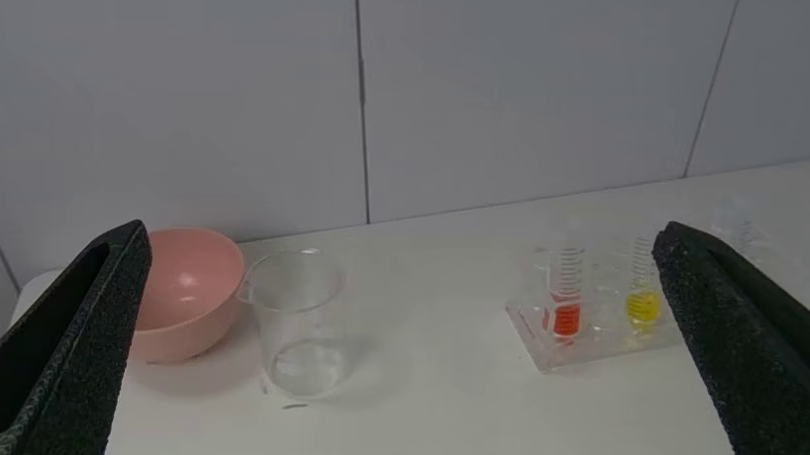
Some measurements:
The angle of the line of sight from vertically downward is 53°.
